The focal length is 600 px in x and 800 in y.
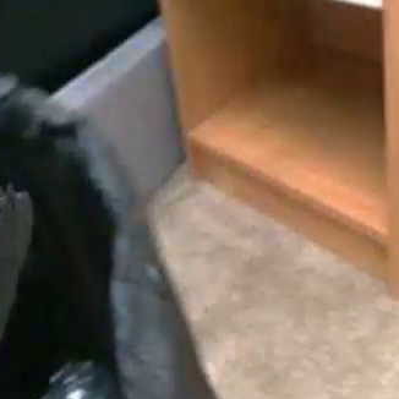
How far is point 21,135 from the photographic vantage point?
352 mm

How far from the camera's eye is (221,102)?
3.195ft

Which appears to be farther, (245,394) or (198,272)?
(198,272)

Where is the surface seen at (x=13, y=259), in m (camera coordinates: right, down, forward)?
(-0.036, 0.009, 0.118)

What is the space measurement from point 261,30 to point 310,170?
10.28 inches

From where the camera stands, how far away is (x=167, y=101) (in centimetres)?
94.8

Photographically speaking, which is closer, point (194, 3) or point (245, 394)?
point (245, 394)

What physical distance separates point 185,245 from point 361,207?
0.26 metres

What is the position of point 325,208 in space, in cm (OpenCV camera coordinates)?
(16.1, 0.9, 75.8)

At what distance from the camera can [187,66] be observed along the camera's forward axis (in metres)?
0.91

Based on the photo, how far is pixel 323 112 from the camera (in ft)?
2.99

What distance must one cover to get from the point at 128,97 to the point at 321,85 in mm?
318

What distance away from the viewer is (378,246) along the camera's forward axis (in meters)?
0.72

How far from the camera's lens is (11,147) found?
1.176ft

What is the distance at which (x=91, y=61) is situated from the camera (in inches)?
34.89

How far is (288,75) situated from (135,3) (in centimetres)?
27.5

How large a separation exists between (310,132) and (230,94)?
161mm

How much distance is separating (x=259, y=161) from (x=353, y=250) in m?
0.17

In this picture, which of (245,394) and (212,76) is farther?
(212,76)

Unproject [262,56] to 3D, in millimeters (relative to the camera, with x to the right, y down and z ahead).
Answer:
(107, -181, 1008)

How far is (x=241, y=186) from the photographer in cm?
90.4
